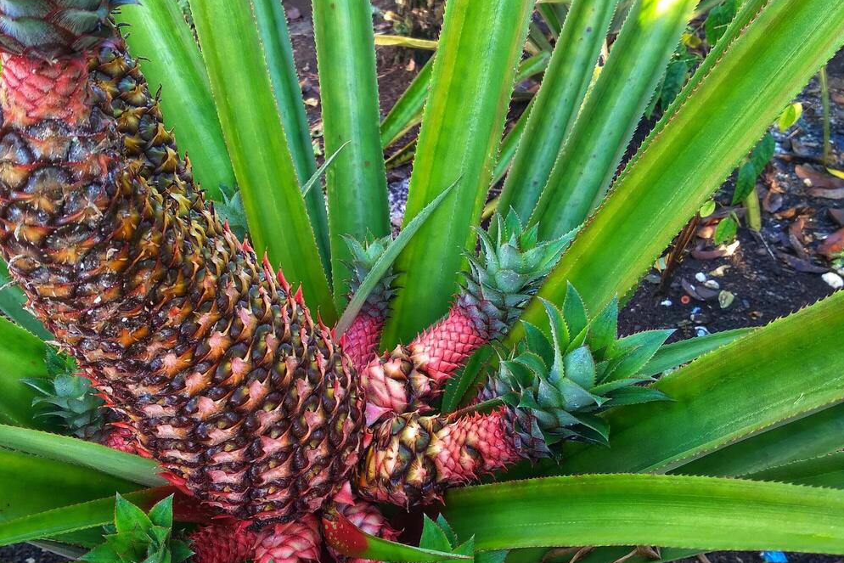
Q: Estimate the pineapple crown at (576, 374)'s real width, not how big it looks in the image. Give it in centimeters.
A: 8.4
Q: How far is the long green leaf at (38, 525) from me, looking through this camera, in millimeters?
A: 441
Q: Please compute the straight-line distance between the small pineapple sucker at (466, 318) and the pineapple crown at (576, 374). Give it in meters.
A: 0.095
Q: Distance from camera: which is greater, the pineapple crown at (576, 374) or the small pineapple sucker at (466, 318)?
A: small pineapple sucker
